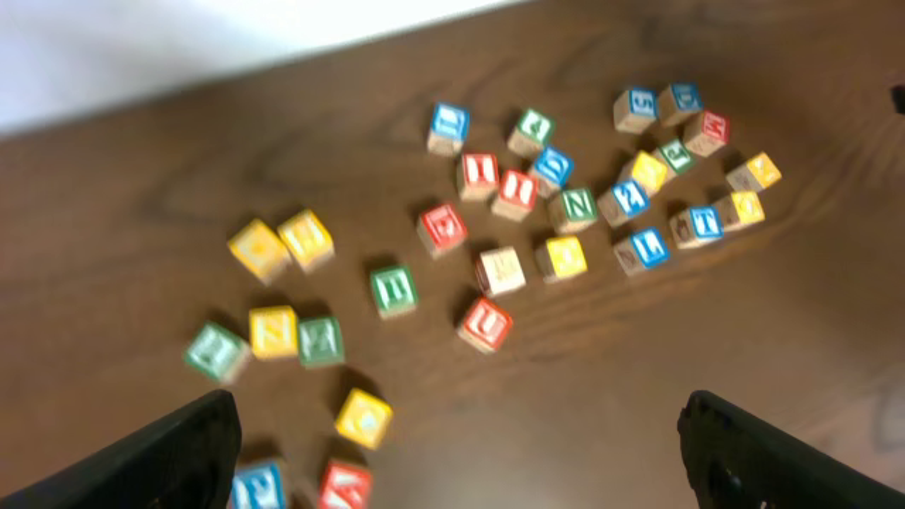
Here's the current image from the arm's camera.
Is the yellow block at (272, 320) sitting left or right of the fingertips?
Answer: left
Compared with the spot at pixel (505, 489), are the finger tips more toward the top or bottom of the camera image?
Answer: top
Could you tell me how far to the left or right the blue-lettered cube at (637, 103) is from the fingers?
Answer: right: 178 millimetres
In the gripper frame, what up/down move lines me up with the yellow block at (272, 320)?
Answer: down: 116 millimetres
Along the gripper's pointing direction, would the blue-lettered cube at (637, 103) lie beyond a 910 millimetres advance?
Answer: no
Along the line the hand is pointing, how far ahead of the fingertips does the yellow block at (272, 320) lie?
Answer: 205 millimetres
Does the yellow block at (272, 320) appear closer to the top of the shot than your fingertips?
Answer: yes
